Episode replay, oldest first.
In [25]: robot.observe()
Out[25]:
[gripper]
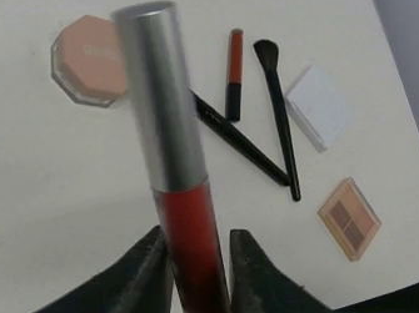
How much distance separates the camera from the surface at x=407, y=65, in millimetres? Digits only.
738
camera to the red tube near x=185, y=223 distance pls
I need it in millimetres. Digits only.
109
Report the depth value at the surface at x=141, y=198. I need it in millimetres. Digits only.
388
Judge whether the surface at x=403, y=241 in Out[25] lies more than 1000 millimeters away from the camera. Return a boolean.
False
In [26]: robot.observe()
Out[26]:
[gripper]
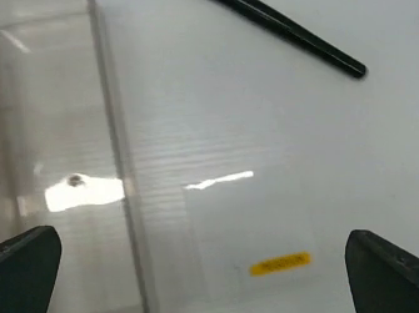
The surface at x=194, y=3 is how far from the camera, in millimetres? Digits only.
335
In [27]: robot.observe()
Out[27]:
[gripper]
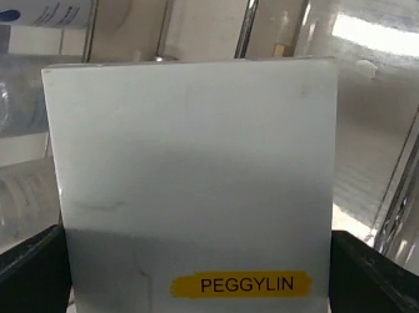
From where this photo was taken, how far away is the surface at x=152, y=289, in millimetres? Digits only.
133
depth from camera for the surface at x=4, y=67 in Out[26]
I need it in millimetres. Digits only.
326
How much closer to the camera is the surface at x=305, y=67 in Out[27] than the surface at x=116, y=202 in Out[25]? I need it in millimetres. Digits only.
259
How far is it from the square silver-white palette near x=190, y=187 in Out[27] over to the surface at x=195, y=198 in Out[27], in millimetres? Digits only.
3
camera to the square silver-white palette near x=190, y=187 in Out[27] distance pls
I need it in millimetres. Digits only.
125
